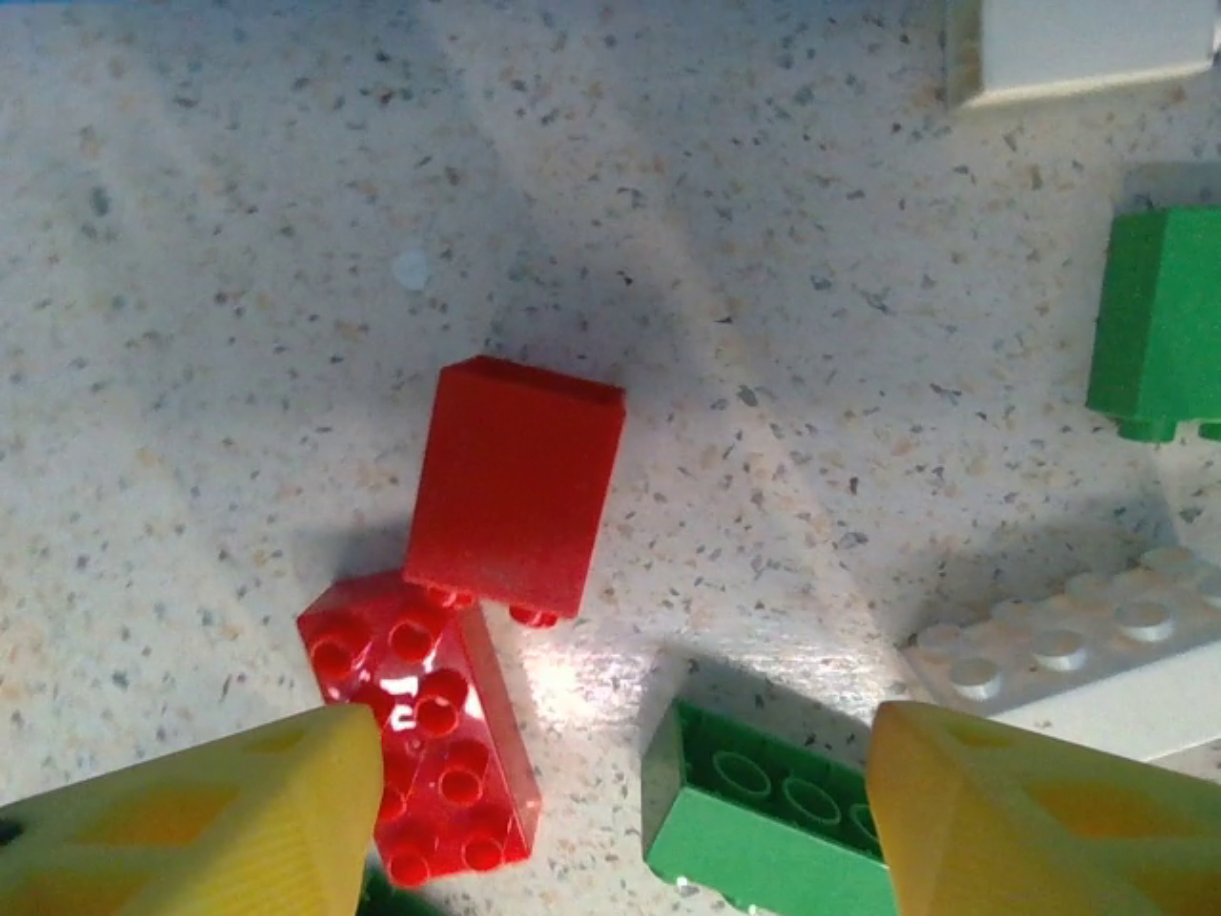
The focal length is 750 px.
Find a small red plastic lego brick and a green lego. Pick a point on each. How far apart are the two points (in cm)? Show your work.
Small red plastic lego brick: pixel (388, 647), depth ≈ 14.3 cm
Green lego: pixel (1155, 376), depth ≈ 13.6 cm
Offset across the image ≈ 15.2 cm
Depth offset = 14.3 - 13.6 = 0.7 cm
Distance = sqrt(offset across the image^2 + depth offset^2) = sqrt(15.2^2 + 0.7^2) = 15.2 cm
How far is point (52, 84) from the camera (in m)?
0.144
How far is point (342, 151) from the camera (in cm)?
14.5
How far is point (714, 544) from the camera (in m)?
0.160
